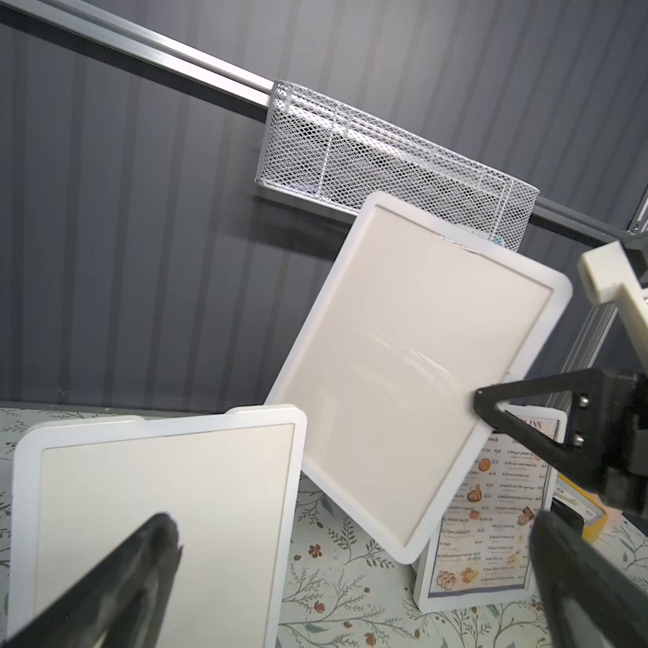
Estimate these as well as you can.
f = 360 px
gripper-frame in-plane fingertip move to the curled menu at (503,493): right 17.5 cm, down 26.2 cm
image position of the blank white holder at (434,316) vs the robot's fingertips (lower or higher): higher
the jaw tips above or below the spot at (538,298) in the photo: below
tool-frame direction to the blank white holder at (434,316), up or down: down
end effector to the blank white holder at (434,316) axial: 20.3 cm
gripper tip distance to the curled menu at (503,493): 38.8 cm
